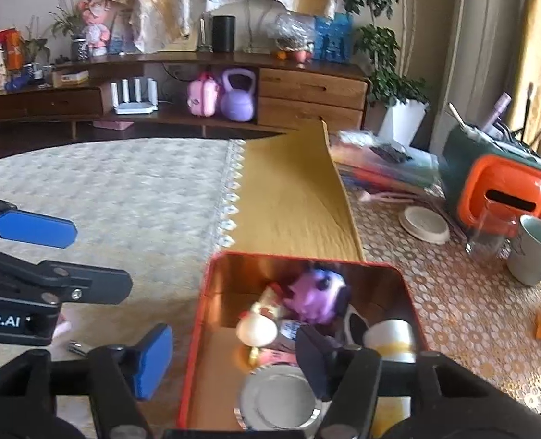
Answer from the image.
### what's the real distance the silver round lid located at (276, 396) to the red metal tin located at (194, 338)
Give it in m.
Straight line: 0.073 m.

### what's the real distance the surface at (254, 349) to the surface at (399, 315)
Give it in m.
Straight line: 0.137 m.

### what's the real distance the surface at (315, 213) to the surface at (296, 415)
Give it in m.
Straight line: 0.322 m.

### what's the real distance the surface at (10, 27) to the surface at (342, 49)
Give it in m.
Straight line: 2.219 m.

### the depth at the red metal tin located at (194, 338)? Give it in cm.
It's 23.8 cm away.

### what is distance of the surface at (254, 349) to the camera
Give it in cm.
Around 28.4 cm.

